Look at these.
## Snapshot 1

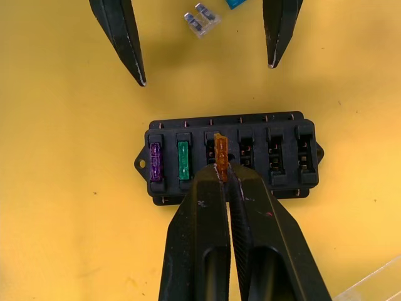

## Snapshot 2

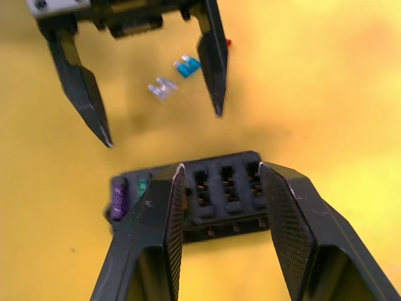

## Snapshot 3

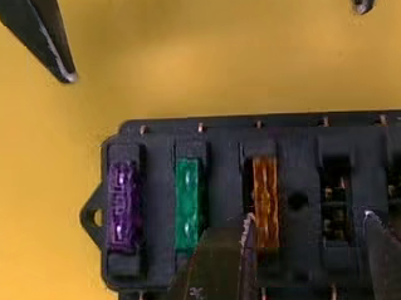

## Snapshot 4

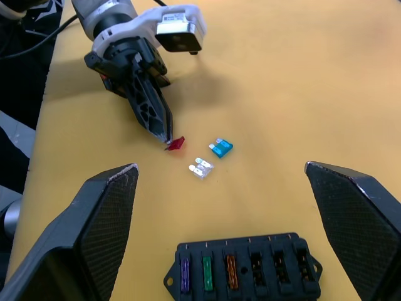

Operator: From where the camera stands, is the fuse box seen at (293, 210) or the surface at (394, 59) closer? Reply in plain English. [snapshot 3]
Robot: The closer one is the fuse box seen at (293, 210).
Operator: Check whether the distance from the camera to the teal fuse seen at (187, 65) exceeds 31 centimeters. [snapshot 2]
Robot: no
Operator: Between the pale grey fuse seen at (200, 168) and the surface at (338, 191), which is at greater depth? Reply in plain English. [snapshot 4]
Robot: That would be the pale grey fuse seen at (200, 168).
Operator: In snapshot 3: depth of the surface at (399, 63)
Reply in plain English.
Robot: Estimated at 13 centimeters.
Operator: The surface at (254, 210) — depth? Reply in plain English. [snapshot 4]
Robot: 21 centimeters.
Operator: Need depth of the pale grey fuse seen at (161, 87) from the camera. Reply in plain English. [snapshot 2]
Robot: Close to 20 centimeters.
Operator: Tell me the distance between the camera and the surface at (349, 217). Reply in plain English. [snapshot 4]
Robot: The camera is 8 centimeters from the surface at (349, 217).
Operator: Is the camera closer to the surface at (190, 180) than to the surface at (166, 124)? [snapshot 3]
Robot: yes
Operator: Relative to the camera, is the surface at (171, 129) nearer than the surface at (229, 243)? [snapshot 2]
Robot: no
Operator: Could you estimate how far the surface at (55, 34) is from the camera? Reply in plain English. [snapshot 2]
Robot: 14 centimeters, roughly.
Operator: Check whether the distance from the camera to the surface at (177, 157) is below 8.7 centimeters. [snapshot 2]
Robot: no
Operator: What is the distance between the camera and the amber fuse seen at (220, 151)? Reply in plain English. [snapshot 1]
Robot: The amber fuse seen at (220, 151) sits about 10 centimeters away.
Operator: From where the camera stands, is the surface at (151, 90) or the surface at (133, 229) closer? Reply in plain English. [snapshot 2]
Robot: The surface at (133, 229) is in front.
